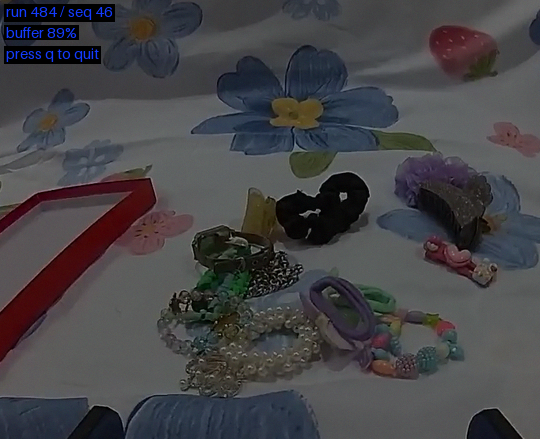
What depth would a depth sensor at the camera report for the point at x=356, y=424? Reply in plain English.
That's 6.8 inches.

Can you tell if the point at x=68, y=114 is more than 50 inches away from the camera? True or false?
false

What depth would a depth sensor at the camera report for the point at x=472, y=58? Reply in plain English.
22.1 inches from the camera.

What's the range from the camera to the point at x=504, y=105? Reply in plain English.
About 21.3 inches from the camera.

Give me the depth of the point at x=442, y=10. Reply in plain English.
Maybe 22.5 inches.

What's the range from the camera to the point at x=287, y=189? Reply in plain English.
Approximately 16.8 inches.

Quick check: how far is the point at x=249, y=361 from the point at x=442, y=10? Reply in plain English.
About 24.1 inches, straight-line.

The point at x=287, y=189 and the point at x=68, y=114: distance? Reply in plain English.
roughly 17.9 inches

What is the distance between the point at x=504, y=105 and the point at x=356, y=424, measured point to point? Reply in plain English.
Around 21.8 inches.

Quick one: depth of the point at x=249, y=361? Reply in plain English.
I'd say 8.8 inches.

